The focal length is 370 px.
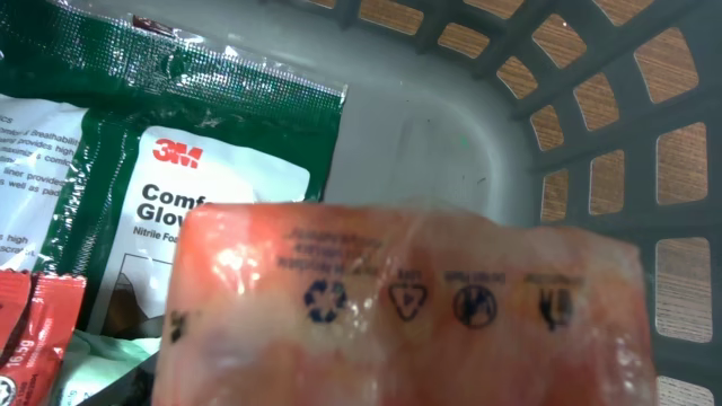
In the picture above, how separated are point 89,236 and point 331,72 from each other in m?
0.108

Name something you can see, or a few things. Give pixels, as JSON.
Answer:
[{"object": "orange pack", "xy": [406, 305]}]

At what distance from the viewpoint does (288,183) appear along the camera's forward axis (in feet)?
0.457

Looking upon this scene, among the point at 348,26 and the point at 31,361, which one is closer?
the point at 31,361

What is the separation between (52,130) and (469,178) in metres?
0.159

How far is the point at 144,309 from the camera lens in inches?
4.73

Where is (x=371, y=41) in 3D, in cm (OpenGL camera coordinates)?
(0.4, 6.8, -15.2)

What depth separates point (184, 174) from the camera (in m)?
0.130

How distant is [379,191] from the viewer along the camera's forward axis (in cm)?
15.4

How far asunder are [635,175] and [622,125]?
0.055 feet

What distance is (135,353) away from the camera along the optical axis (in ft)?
0.346

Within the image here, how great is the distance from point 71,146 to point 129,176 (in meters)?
0.021

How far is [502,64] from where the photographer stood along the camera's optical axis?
0.145 meters

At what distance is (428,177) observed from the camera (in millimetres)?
159

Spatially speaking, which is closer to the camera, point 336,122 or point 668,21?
point 668,21

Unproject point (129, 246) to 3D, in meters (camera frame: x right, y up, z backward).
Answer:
(-0.079, -0.014, -0.122)

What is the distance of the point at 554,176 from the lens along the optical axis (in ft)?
0.472
